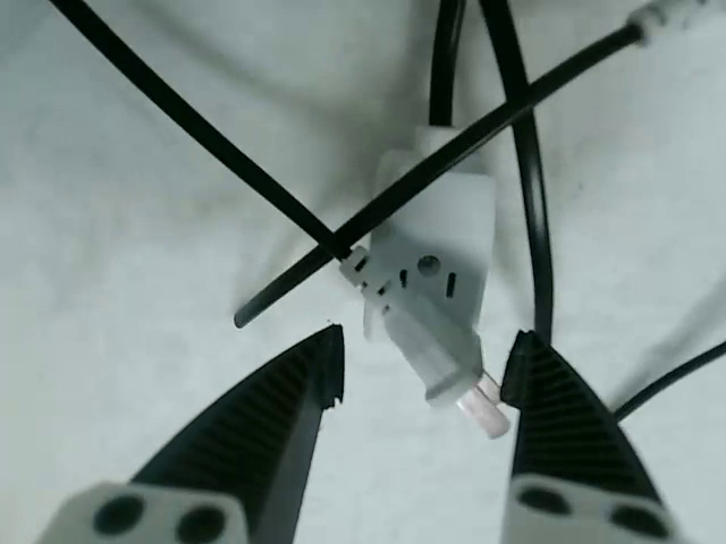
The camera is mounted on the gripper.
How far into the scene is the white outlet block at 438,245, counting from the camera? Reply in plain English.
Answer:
Seen from the camera, the white outlet block at 438,245 lies at a depth of 0.13 meters.
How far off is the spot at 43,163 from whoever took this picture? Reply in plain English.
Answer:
The picture puts the spot at 43,163 at a depth of 0.14 meters.
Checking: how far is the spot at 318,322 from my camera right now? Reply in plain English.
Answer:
The camera is separated from the spot at 318,322 by 0.16 meters.
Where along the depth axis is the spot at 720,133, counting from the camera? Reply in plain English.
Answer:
The distance between the camera and the spot at 720,133 comes out to 0.14 meters.
